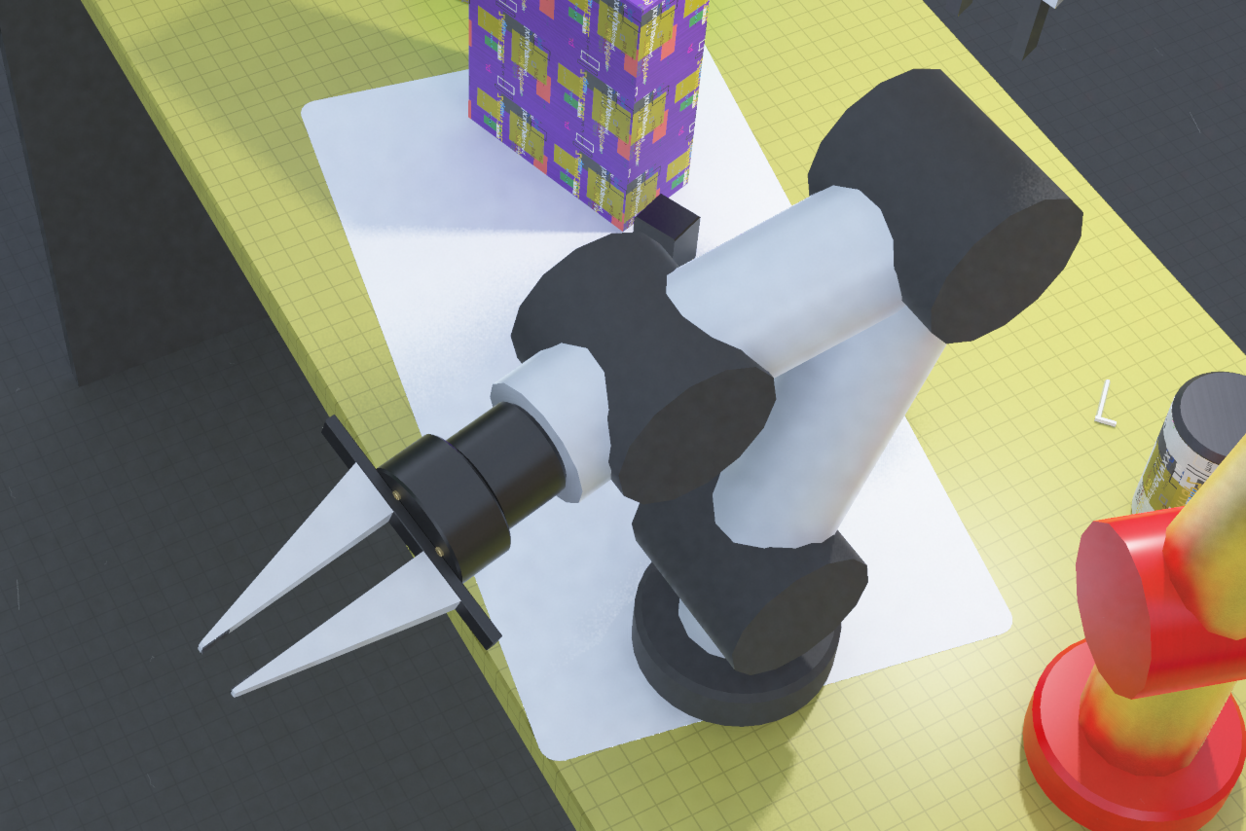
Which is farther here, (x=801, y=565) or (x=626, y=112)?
(x=626, y=112)

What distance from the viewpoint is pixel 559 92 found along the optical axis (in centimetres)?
150.0

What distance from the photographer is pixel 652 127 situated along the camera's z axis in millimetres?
1484

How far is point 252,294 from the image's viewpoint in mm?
2467

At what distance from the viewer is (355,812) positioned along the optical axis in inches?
84.29

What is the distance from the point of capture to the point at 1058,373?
4.888 feet

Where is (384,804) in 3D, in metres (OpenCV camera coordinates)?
(-0.231, 0.376, 2.148)

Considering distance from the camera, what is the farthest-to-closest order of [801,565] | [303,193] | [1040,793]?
1. [303,193]
2. [1040,793]
3. [801,565]

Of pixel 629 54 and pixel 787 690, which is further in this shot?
pixel 629 54

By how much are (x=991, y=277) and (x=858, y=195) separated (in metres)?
0.076

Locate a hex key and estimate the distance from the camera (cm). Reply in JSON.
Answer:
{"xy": [1102, 406], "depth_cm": 147.0}

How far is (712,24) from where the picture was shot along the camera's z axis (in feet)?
5.505

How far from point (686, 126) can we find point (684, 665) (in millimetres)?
412

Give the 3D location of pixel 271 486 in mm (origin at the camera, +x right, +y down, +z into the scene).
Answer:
(-375, 75, 2368)

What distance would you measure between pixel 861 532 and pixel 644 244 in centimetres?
34.7

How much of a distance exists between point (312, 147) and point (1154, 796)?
733mm

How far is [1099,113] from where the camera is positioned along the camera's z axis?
278.8cm

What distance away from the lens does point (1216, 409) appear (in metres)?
1.337
